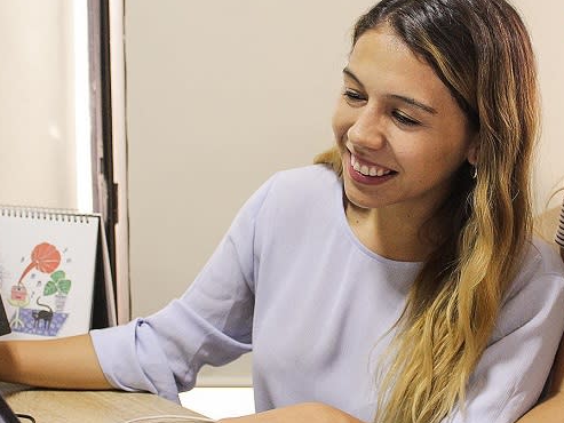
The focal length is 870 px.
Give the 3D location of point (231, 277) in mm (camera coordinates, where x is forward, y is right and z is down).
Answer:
(1232, -71, 93)

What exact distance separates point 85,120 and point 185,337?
3.93 ft

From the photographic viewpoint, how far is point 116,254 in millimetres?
2191

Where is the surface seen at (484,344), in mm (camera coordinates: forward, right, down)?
(1022, 243, 160)

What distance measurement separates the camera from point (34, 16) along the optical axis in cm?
218

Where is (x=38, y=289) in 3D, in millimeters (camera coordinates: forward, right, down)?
(1225, -335, 109)

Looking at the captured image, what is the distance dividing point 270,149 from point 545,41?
693 millimetres

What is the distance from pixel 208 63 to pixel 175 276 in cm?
53

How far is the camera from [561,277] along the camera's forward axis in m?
1.07

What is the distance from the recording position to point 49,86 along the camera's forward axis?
7.33 ft

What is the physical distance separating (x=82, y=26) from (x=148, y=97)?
0.29 meters

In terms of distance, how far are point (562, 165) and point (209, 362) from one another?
1.12m

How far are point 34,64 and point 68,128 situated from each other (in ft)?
0.58

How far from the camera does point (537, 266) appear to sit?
1082mm

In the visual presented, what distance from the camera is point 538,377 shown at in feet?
3.37

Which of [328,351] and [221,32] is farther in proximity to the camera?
[221,32]

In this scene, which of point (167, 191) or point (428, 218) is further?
point (167, 191)

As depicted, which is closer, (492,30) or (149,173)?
(492,30)

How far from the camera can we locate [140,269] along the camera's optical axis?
217 centimetres

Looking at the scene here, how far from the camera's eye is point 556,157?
1993 millimetres

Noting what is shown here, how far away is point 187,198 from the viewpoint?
215 centimetres
